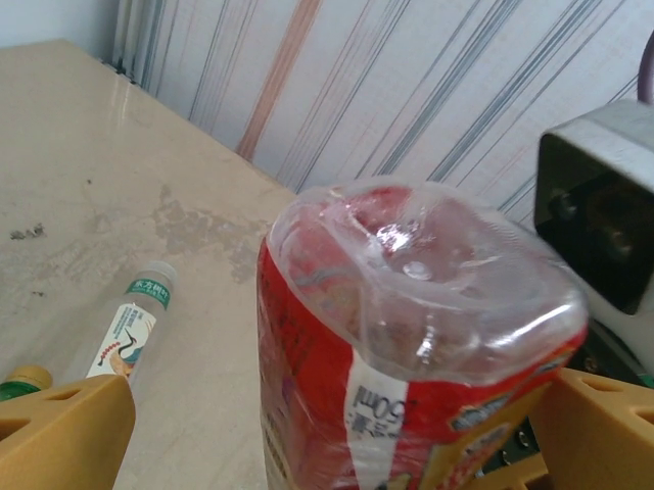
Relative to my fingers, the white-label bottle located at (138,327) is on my left.
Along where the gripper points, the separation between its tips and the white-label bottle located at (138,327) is 7.5 in.
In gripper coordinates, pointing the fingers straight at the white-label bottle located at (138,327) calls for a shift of 6.0 in left and 5.2 in down.
